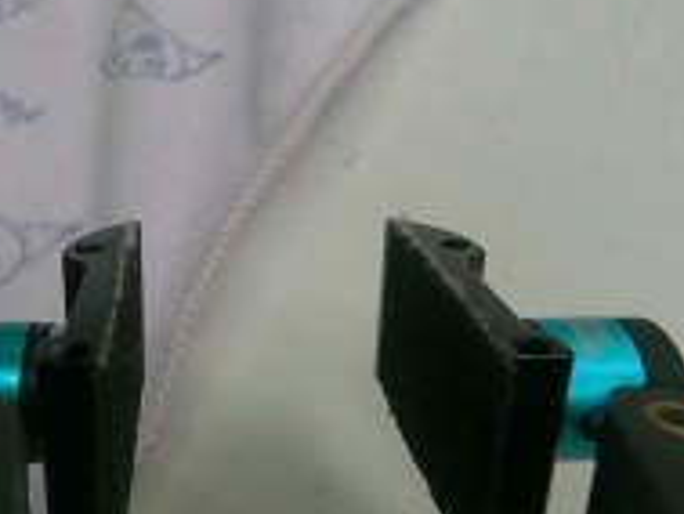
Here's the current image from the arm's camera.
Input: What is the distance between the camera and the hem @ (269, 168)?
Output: 16 centimeters
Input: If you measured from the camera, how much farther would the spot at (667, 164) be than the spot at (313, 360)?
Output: 4 centimeters
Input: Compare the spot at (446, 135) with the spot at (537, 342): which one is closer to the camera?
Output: the spot at (537, 342)
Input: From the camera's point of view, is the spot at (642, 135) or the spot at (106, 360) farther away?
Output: the spot at (642, 135)
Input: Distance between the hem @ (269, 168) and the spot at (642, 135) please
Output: 8 centimeters
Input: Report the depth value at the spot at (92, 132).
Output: 17 centimeters
